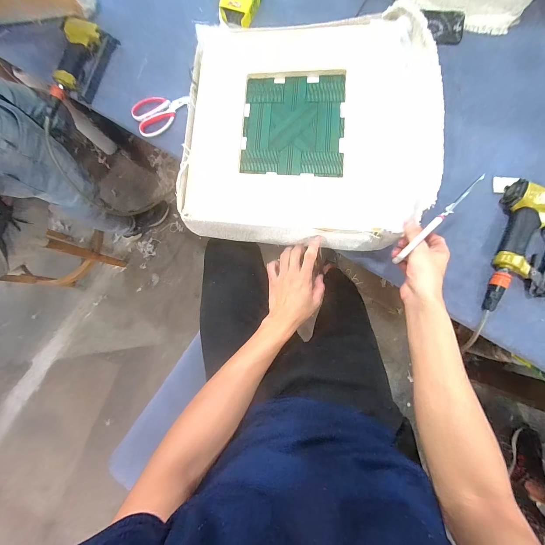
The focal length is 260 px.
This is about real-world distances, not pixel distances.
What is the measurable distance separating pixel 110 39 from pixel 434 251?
0.91 meters

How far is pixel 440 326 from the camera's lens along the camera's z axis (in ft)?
1.20

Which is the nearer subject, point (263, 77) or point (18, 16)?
point (263, 77)

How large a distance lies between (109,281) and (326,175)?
1320 mm

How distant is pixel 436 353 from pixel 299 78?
0.58 m

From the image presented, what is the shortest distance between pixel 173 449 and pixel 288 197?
44.1 centimetres

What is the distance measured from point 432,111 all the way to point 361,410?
21.89 inches

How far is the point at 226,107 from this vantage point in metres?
0.55

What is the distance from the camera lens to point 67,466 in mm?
1333

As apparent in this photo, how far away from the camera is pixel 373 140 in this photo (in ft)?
1.69

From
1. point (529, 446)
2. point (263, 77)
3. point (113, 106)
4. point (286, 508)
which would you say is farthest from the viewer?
point (529, 446)

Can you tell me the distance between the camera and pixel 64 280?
122.0 centimetres

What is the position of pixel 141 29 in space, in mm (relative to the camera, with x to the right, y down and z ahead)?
(-338, -627, 677)

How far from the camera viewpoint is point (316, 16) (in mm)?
656

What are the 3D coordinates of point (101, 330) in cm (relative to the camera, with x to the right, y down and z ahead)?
(-89.6, 30.6, 137.9)

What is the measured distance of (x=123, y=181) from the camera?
1573 millimetres

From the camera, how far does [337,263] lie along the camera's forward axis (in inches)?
46.73

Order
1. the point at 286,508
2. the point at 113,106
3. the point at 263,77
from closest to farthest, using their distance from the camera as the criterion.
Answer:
the point at 286,508, the point at 263,77, the point at 113,106

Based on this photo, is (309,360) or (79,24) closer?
(309,360)

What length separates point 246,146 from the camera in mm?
538

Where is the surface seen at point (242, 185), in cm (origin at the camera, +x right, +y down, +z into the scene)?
(-5.9, -17.2, 52.2)

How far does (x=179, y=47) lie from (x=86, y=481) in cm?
180.9
